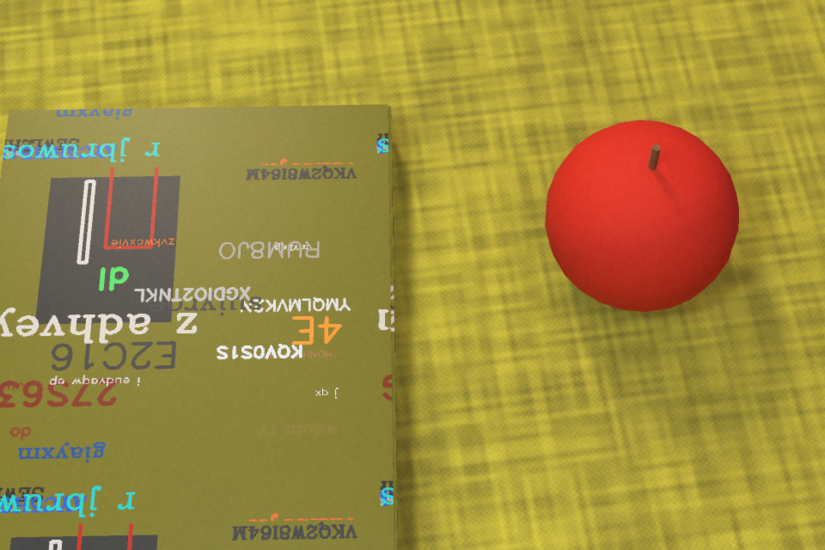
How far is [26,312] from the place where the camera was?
1.680 feet

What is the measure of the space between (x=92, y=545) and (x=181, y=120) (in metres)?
0.151

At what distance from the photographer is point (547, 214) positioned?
515 mm

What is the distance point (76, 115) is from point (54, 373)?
0.097m

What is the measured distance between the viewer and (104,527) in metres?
0.476

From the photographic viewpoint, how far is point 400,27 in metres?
0.594

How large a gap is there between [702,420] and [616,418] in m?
0.027

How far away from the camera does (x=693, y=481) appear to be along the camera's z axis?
505 millimetres

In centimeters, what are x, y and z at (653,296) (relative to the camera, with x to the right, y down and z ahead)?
(7.4, 0.7, 50.4)

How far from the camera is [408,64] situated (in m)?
0.586

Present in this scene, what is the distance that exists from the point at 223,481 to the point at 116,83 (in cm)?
16.9

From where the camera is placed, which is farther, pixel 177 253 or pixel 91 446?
pixel 177 253

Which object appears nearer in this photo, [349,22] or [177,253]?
[177,253]

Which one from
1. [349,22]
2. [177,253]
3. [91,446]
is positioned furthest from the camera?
[349,22]

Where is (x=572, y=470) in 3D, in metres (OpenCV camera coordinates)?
(0.049, 0.060, 0.507)

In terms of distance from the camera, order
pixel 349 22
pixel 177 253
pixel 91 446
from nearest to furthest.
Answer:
pixel 91 446 < pixel 177 253 < pixel 349 22

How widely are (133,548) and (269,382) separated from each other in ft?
0.212

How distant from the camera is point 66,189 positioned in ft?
1.755

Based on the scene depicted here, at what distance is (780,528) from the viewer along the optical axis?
0.497 m

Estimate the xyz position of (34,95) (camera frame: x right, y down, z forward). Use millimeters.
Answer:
(-133, -63, 579)

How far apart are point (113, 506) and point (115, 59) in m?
0.181

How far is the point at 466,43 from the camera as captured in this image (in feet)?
1.937

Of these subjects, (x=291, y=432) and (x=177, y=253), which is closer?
(x=291, y=432)
